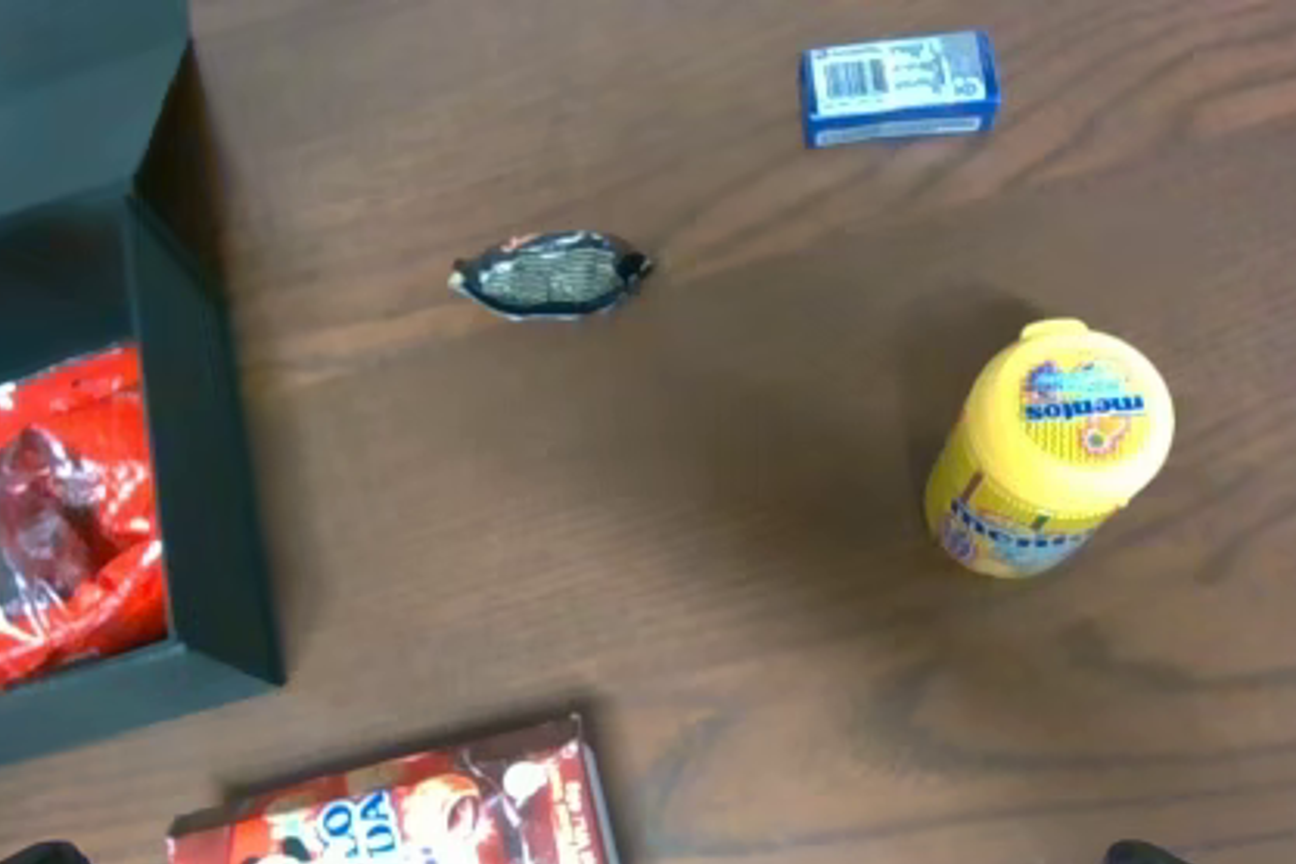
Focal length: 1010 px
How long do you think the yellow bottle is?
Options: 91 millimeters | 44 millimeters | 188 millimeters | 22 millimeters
91 millimeters
